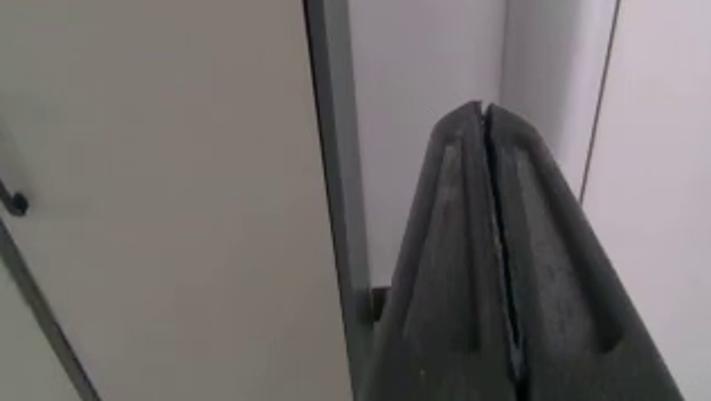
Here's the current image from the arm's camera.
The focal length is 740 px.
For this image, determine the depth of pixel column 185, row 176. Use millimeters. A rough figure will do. Approx. 542mm.
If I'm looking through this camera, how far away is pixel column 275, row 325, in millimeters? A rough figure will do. Approx. 670mm.
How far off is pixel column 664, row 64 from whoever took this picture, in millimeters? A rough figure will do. Approx. 470mm.
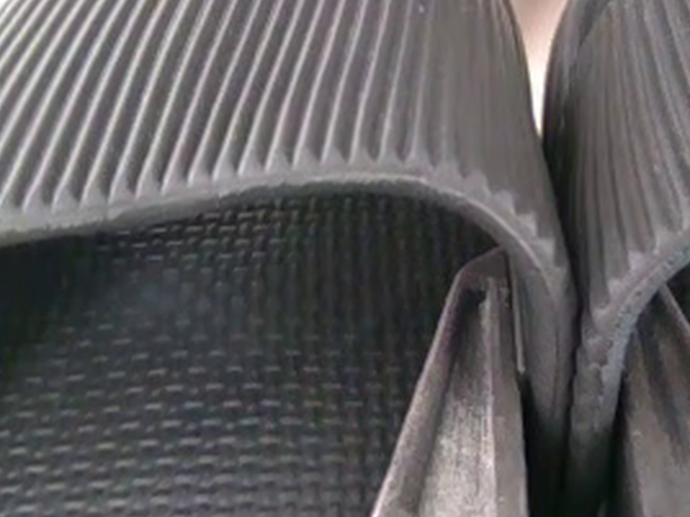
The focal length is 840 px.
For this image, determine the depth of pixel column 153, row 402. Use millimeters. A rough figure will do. Approx. 134mm.
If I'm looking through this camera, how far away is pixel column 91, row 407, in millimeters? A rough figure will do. Approx. 135mm.
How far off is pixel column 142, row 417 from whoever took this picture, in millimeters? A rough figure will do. Approx. 133mm.
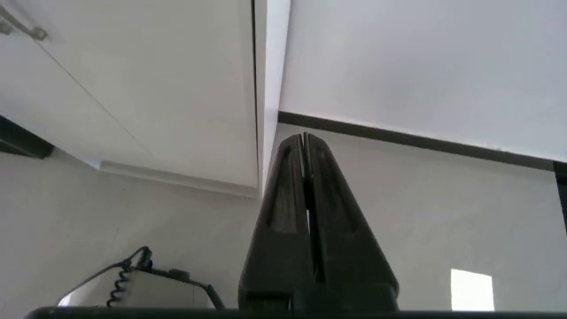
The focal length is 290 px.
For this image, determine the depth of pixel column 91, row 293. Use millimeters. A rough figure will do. Approx. 879mm.
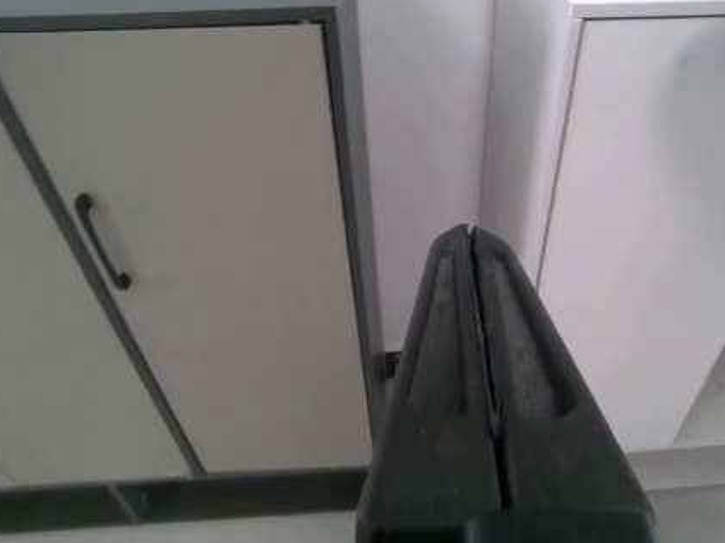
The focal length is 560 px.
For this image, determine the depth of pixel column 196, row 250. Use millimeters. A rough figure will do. Approx. 559mm.
